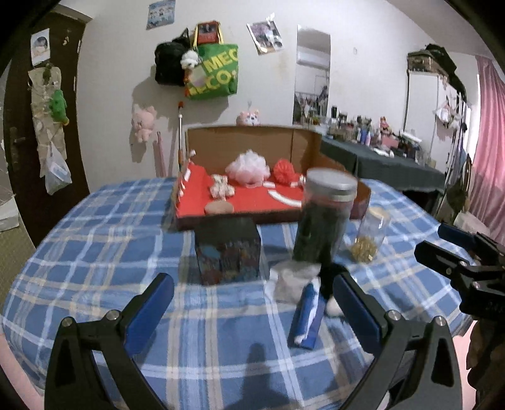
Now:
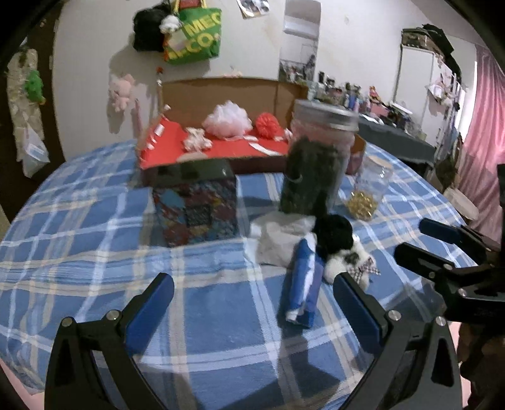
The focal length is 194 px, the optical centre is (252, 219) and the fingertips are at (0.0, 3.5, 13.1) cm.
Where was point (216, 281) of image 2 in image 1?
[243, 314]
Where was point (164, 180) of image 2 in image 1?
[205, 238]
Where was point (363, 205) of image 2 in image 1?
[364, 249]
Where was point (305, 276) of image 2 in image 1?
[310, 311]
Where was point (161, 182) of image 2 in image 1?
[203, 238]
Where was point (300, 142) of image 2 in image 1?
[309, 206]
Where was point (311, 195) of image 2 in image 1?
[318, 246]
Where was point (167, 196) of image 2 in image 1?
[207, 249]
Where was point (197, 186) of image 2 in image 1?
[231, 244]
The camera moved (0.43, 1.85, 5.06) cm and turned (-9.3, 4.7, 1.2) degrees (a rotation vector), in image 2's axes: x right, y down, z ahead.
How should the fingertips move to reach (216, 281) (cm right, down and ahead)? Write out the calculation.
Match in image 1: (243, 314)
Lens distortion: small
With the camera's turn undone = (243, 314) rotated by (9.3, -4.7, -1.2) degrees = (230, 278)
Disparity in x = 230 − 216 = 14 px
Pixels from centre = 230 − 252 = -22 px
Depth = (focal length × move right − pixels from centre × move ahead) / disparity = (194 × 0.43 − (-22) × 5.06) / 14 = (83.42 − (-111.32)) / 14 = 194.74 / 14 = 13.9 cm
Right of the camera ≈ -2.7 cm
Down from the camera ≈ 4.7 cm
Offset = (right, down, depth) − fingertips = (-2.7, 4.7, 13.9) − (0.0, 3.5, 13.1) = (-2.7, 1.2, 0.8) cm
Between the fingers? maybe
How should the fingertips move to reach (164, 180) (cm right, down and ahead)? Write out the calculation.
Match in image 1: (205, 238)
Lens distortion: too large to triangulate
Depth ≈ 13.7 cm
Right of the camera ≈ -6.9 cm
Down from the camera ≈ -3.0 cm
Offset = (right, down, depth) − fingertips = (-6.9, -3.0, 13.7) − (0.0, 3.5, 13.1) = (-6.9, -6.5, 0.6) cm
Between the fingers? no
